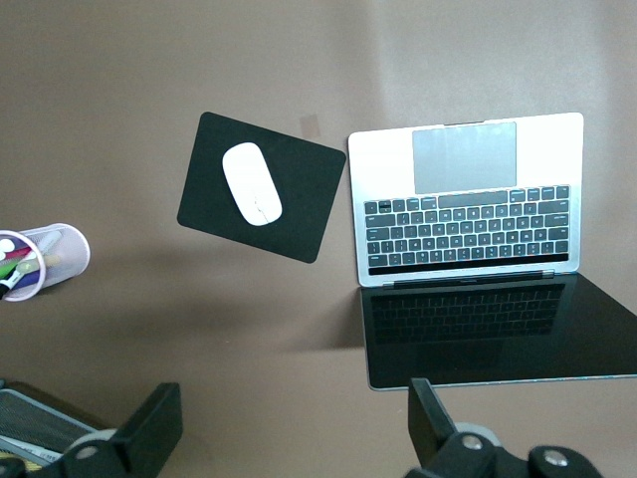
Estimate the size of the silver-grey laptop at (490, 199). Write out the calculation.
Actual size ≈ 29.9 cm
Endpoints: (354, 210), (580, 193)
Size in the image = sqrt((580 - 354)^2 + (210 - 193)^2) = 227 px
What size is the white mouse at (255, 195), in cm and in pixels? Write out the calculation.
Actual size ≈ 11.0 cm
Endpoints: (236, 145), (266, 223)
Size in the image = sqrt((266 - 236)^2 + (223 - 145)^2) = 84 px
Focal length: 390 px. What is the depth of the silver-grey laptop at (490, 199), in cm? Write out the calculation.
Depth = focal length * actual size / size in the image = 390 * 29.9 / 227 = 51.4 cm
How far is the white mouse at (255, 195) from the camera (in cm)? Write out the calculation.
Depth = focal length * actual size / size in the image = 390 * 11.0 / 84 = 51.1 cm
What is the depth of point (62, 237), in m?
0.532
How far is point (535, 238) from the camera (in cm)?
51.9
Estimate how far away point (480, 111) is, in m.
0.499
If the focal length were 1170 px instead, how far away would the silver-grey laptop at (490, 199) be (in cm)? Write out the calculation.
Depth = focal length * actual size / size in the image = 1170 * 29.9 / 227 = 154.1 cm
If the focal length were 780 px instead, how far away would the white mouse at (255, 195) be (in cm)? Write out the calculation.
Depth = focal length * actual size / size in the image = 780 * 11.0 / 84 = 102.1 cm
